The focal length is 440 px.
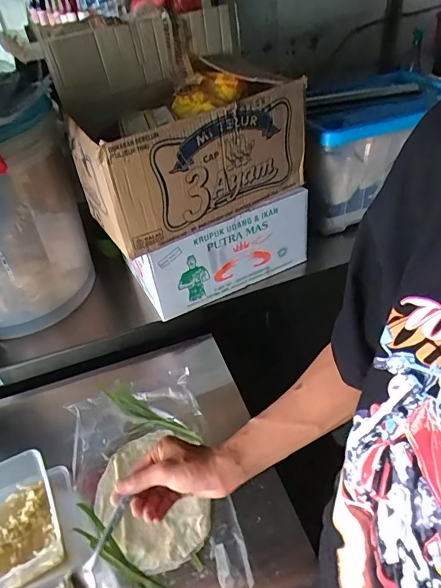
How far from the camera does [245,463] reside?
1.579 ft

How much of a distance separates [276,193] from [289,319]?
33.0cm

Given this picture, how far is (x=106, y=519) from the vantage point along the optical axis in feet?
2.253

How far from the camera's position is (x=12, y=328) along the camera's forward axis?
93.4 cm

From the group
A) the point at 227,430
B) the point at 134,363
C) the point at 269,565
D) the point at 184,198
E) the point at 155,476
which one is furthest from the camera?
the point at 227,430

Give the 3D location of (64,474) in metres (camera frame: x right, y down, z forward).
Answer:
(-0.271, 0.312, 0.757)

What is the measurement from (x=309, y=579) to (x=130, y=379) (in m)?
0.533

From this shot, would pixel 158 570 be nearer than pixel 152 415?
Yes

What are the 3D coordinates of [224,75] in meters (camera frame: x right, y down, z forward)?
(0.007, -0.419, 0.838)

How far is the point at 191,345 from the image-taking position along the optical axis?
993mm

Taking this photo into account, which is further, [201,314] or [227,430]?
[227,430]

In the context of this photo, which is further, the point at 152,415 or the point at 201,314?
the point at 201,314

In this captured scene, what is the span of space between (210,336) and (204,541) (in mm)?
451

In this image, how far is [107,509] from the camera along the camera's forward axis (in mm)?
693

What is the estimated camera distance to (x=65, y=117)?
819 millimetres

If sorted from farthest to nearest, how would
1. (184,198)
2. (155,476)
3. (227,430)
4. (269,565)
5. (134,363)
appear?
(227,430) > (134,363) > (184,198) > (269,565) > (155,476)

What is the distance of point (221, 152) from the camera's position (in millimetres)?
763

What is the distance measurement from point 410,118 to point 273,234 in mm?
434

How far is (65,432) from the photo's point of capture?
100.6cm

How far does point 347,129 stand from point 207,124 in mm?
378

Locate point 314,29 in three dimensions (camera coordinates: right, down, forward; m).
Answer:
(0.303, -0.853, 1.412)

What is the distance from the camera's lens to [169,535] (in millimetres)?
647

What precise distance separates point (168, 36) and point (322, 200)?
47.4 centimetres
